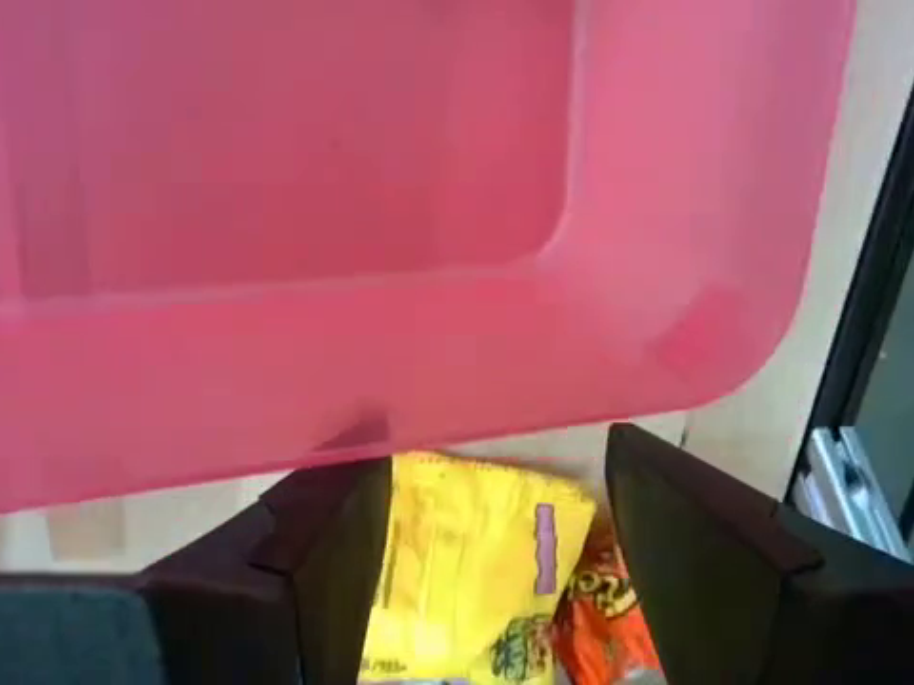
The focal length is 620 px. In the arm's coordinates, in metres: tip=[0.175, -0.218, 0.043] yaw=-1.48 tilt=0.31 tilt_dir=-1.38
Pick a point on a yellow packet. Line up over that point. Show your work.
Yellow packet: at (465, 583)
Where the gripper would land: (423, 356)
Offset right in the image ≈ 0.007 m
Offset up in the image ≈ -0.060 m
Image right, in the arm's axes = (cos(yaw), sin(yaw)) = (cos(-1.48), sin(-1.48)) = (0.091, -0.996)
Image up, in the arm's axes = (-sin(yaw), cos(yaw)) = (0.996, 0.091)
Move = offset right × image right + offset up × image up = 0.007 × (0.091, -0.996) + (-0.060) × (0.996, 0.091) = (-0.059, -0.012) m
New position = tip + move = (0.175, -0.218) + (-0.059, -0.012) = (0.116, -0.230) m
Length of the move = √((-0.059)² + (-0.012)²) = 0.060 m
Lined up before moving (within 0.02 m)? 0.060 ≥ 0.02, so no
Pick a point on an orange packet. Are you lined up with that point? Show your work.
Orange packet: at (610, 609)
Where the gripper would land: (423, 356)
Offset right in the image ≈ 0.051 m
Offset up in the image ≈ -0.078 m
Image right, in the arm's axes = (cos(yaw), sin(yaw)) = (cos(-1.48), sin(-1.48)) = (0.091, -0.996)
Image up, in the arm's axes = (-sin(yaw), cos(yaw)) = (0.996, 0.091)
Move = offset right × image right + offset up × image up = 0.051 × (0.091, -0.996) + (-0.078) × (0.996, 0.091) = (-0.073, -0.058) m
New position = tip + move = (0.175, -0.218) + (-0.073, -0.058) = (0.102, -0.276) m
Length of the move = √((-0.073)² + (-0.058)²) = 0.093 m
Lined up (within 0.02 m)? 0.093 ≥ 0.02, so no
